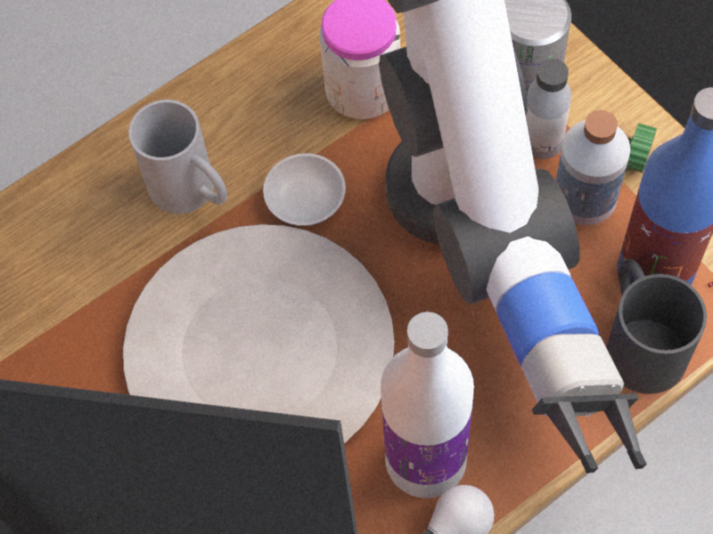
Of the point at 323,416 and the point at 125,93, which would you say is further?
the point at 125,93

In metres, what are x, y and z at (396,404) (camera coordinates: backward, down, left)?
(-1.110, 0.110, -0.032)

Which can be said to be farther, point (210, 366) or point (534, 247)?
point (210, 366)

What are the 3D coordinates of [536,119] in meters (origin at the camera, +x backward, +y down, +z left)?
(-1.373, -0.146, -0.179)

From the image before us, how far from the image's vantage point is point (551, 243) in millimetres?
1239

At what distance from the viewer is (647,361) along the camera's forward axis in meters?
1.25

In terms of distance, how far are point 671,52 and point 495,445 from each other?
2.256 ft

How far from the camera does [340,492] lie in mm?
928

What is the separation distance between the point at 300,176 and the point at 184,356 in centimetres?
22.7

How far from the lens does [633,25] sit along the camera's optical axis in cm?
179.2

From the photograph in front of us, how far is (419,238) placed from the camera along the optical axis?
1.40 metres

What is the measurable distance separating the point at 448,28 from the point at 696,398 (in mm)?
1122

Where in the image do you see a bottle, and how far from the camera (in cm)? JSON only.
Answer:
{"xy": [676, 201], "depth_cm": 118.6}

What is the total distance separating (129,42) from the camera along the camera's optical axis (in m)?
2.40

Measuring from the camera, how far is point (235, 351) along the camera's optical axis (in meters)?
1.35

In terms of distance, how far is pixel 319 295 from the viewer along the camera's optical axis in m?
1.37

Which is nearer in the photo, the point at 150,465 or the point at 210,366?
the point at 150,465

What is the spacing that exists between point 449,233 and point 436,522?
25.9 cm
